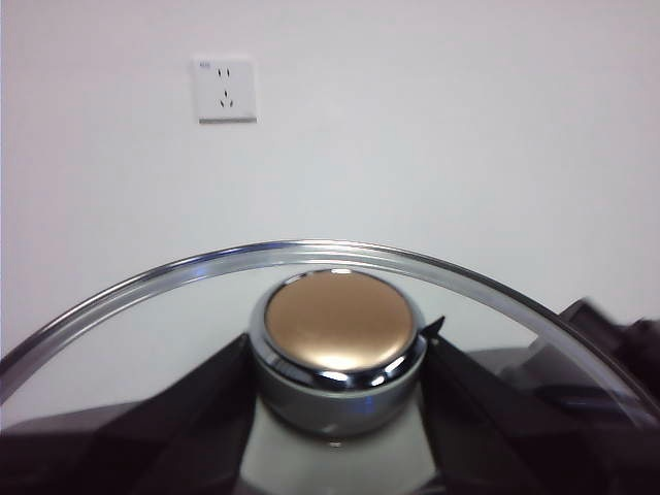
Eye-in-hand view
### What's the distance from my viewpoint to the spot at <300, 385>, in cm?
9.8

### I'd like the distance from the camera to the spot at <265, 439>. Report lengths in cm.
11.3

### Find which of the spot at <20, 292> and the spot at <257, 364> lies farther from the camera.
spot at <20, 292>

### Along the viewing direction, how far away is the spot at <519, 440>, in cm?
7.4

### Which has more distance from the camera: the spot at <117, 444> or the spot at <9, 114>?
spot at <9, 114>

